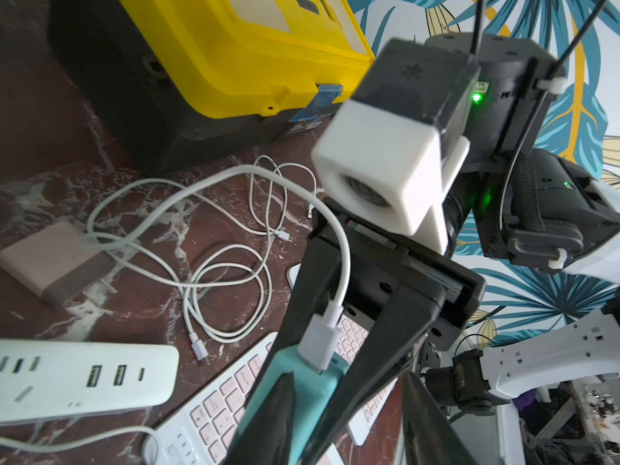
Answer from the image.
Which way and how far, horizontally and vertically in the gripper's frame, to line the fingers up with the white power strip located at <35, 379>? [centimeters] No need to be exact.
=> left 19 and down 6
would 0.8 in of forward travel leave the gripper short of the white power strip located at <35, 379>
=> Yes.
